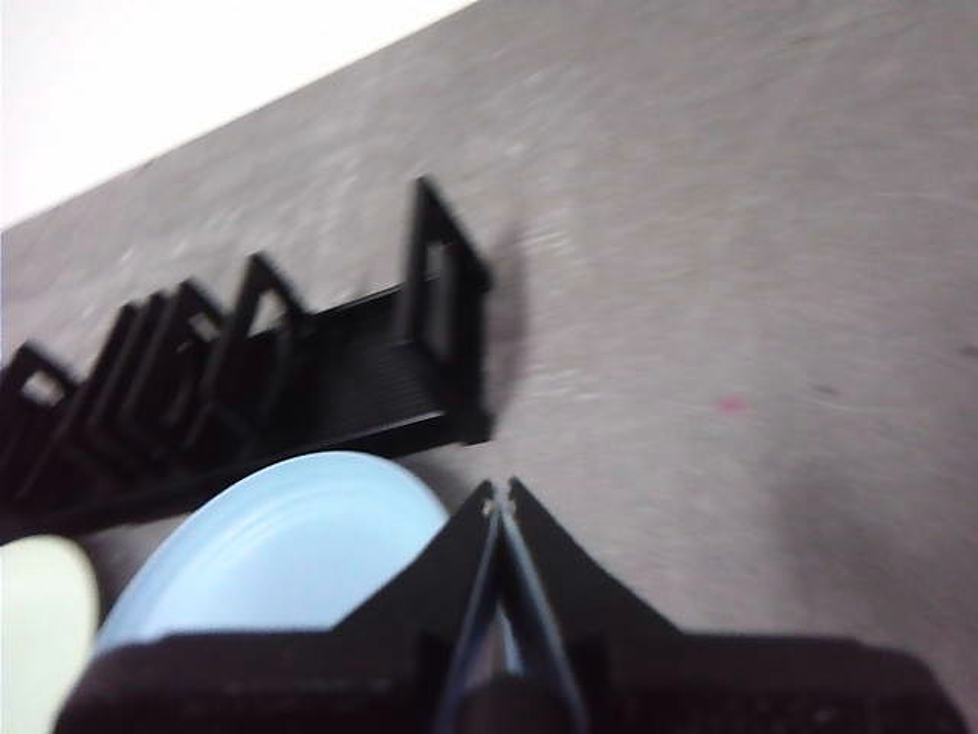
How far past the fingertips, in the pointing direction, is the blue plate located at (286, 551)? Approximately 171 mm.
left or right to line up w/ the blue plate located at (286, 551)? Left.
My hand camera: how far up or down to the blue plate located at (286, 551) from my aim? 138 mm down.
